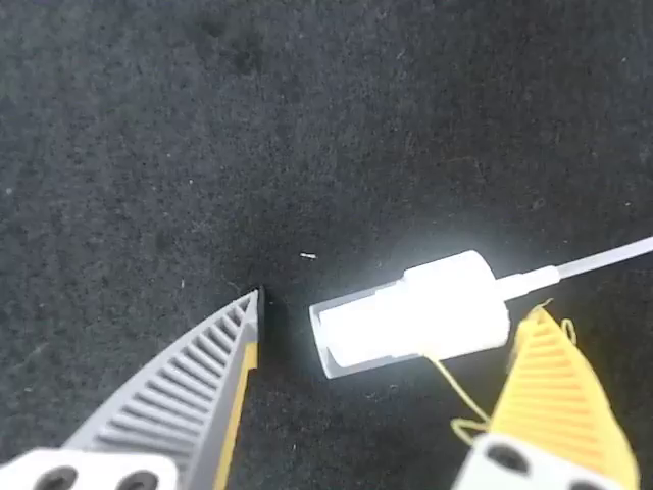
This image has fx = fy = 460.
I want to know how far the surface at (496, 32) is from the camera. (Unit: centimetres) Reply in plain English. 12.0 centimetres.
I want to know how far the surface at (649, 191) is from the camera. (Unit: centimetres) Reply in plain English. 12.3 centimetres.
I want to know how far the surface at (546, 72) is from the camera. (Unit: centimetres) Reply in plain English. 12.1 centimetres.
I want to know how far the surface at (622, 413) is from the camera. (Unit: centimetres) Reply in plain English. 12.4 centimetres.
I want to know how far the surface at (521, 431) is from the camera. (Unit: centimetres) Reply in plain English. 8.5 centimetres.
